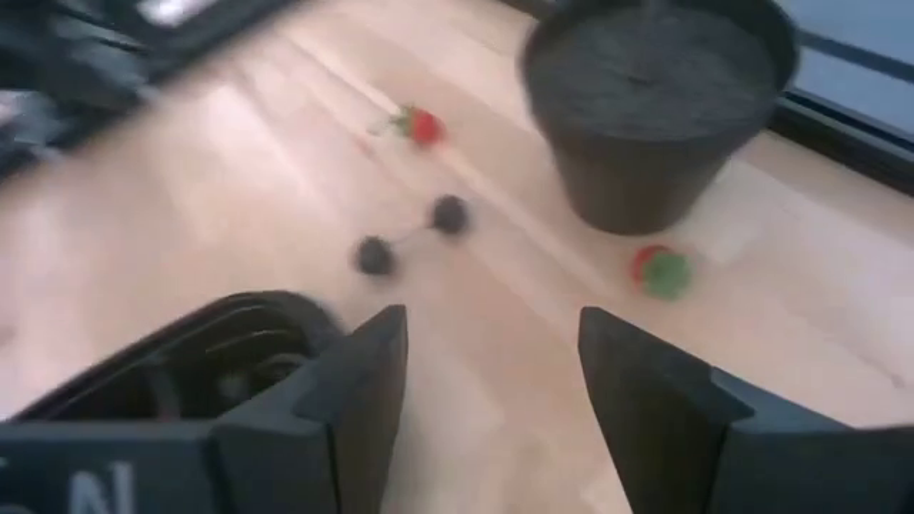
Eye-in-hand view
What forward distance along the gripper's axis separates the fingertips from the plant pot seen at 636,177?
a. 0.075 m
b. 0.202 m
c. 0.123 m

c.

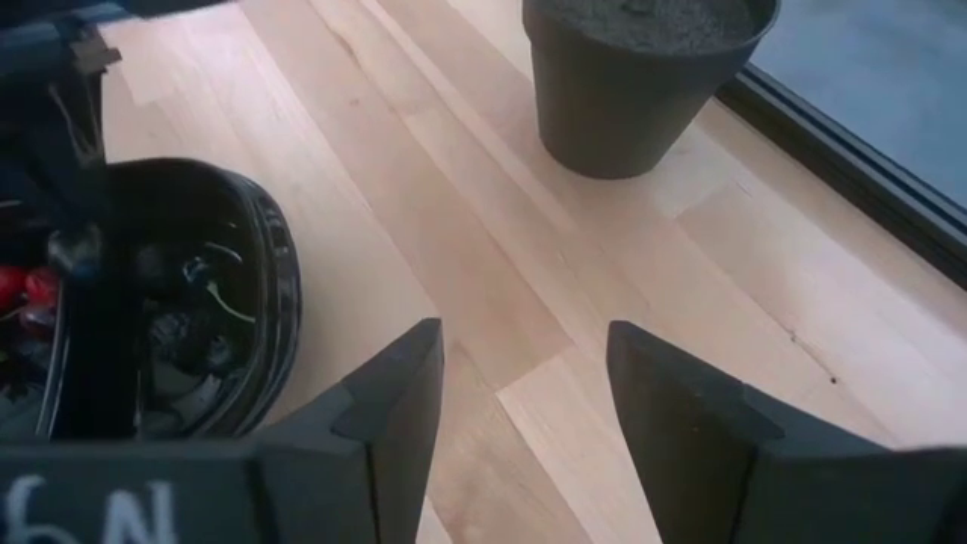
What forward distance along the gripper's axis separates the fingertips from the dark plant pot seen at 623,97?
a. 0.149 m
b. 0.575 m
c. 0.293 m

a.

